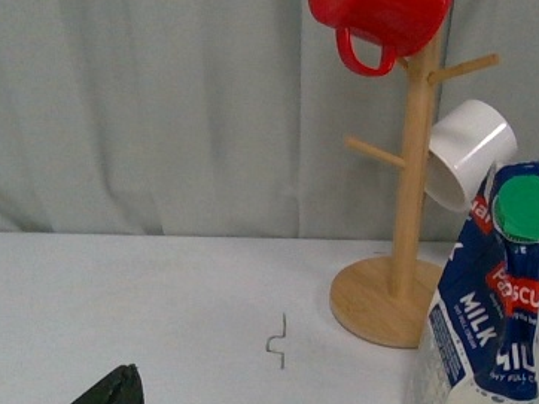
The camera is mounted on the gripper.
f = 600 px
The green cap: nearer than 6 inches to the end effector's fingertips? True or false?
false
